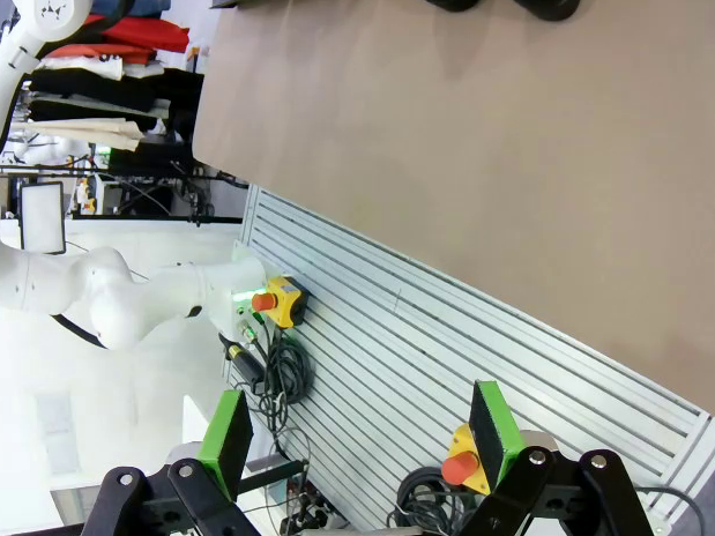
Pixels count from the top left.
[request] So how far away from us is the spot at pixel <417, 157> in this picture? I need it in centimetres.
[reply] Maybe 45.9 centimetres.
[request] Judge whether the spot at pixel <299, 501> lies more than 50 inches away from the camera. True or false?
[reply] false
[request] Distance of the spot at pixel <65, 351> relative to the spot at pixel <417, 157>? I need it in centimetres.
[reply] About 118.1 centimetres, straight-line.
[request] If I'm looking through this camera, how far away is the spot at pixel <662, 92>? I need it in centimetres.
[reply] Maybe 26.4 centimetres.
